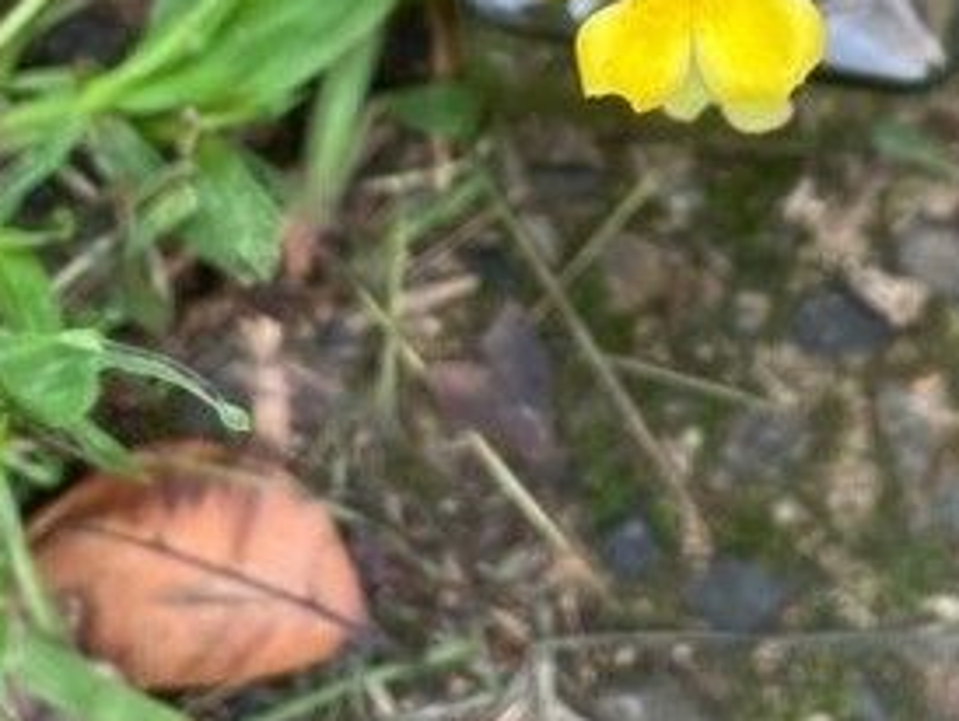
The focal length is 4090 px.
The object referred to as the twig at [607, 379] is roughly 6.8 centimeters long.
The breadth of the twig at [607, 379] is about 0.4 centimeters.
